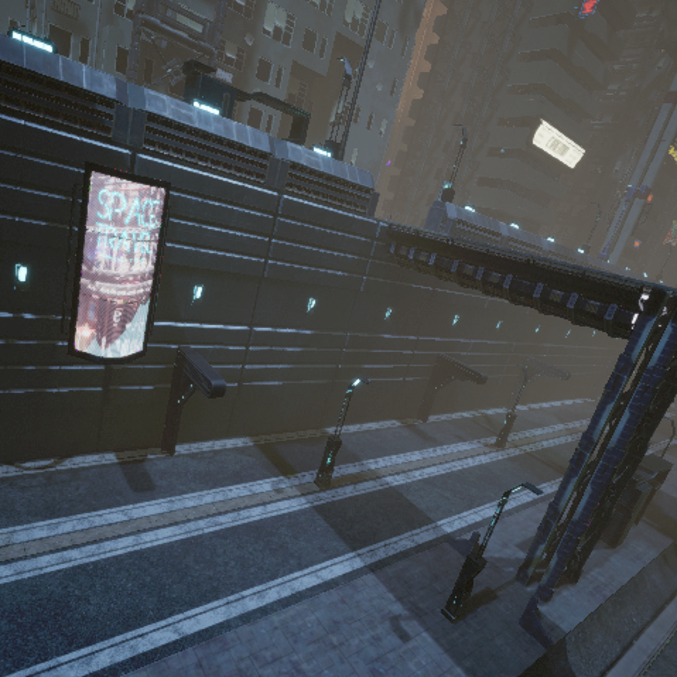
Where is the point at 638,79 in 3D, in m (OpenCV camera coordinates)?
(36.60, -31.58, 58.73)

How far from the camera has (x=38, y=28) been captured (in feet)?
76.5

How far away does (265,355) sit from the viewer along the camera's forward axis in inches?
856

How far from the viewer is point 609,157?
60592 millimetres

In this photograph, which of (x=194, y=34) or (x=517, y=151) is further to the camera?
(x=517, y=151)

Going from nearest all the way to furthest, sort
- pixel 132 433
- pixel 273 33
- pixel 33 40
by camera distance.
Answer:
1. pixel 33 40
2. pixel 132 433
3. pixel 273 33

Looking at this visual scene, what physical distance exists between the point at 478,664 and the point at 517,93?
50947mm

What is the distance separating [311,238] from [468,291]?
13474 millimetres

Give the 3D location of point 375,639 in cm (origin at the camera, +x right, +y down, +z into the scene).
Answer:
(109, 919, 1346)

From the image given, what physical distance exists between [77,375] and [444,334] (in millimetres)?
22073

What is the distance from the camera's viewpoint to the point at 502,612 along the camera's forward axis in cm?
1606

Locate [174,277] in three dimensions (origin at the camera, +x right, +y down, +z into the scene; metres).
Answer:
(-6.58, -2.39, 17.87)

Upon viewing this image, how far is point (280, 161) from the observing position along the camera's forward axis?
1913 centimetres

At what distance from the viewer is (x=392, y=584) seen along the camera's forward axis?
15.9 m

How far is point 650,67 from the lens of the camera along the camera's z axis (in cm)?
5914

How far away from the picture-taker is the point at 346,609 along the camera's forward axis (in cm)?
1422

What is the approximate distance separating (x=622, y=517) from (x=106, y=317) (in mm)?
24999

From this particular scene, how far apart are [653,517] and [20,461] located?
107 ft

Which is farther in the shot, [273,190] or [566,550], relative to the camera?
[273,190]

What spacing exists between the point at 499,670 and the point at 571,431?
2861 centimetres

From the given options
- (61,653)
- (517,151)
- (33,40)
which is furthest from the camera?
(517,151)

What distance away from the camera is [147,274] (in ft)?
56.3
